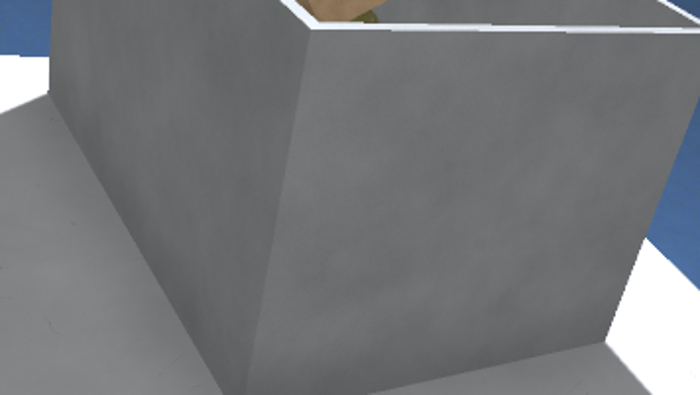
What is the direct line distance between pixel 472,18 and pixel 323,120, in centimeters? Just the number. 24.9
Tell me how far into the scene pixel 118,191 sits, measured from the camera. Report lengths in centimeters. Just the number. 53.1
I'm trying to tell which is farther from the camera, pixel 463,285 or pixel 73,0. pixel 73,0
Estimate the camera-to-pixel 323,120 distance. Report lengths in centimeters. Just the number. 35.7
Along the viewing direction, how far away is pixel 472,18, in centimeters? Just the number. 58.1
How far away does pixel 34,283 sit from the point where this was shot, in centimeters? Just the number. 47.3
